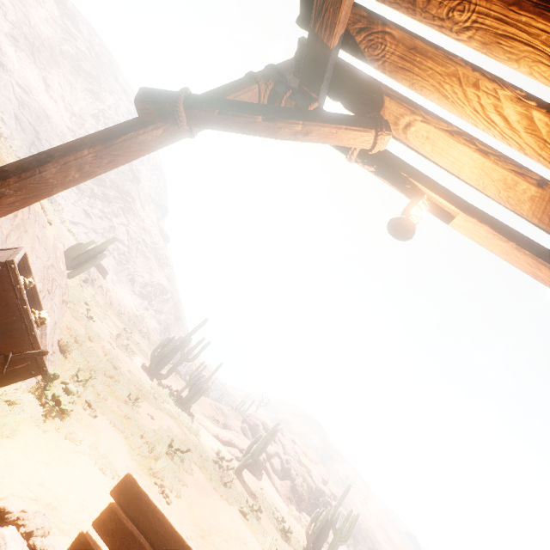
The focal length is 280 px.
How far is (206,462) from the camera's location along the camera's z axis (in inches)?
452

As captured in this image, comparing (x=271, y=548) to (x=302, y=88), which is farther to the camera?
(x=271, y=548)

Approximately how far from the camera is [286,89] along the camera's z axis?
9.34ft

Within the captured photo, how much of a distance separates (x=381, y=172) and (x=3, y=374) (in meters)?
3.66

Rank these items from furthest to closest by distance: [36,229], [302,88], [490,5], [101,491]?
[36,229] > [101,491] > [302,88] > [490,5]

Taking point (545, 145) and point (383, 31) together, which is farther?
point (383, 31)

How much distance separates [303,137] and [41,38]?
76.6 m

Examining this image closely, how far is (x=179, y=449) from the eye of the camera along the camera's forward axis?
9.06 meters

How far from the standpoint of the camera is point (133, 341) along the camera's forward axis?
87.1 feet

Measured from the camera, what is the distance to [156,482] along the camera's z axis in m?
6.30

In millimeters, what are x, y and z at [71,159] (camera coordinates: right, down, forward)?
(-1516, -862, 2051)

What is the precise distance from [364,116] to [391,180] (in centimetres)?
72

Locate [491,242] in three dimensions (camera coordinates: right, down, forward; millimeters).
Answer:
(1882, -281, 2395)

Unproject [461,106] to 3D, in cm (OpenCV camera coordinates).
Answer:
(148, -134, 219)

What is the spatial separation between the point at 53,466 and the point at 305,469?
27.9 m

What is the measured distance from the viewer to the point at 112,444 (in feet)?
20.0

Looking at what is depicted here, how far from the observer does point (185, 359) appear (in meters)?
20.7

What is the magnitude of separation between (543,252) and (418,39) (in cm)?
198

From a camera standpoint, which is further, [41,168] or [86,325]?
[86,325]

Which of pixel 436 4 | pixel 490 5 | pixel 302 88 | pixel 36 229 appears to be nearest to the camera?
pixel 490 5

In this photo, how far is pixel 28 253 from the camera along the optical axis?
15.3ft

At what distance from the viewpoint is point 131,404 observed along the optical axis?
31.6 ft

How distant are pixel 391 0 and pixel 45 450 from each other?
6492 mm
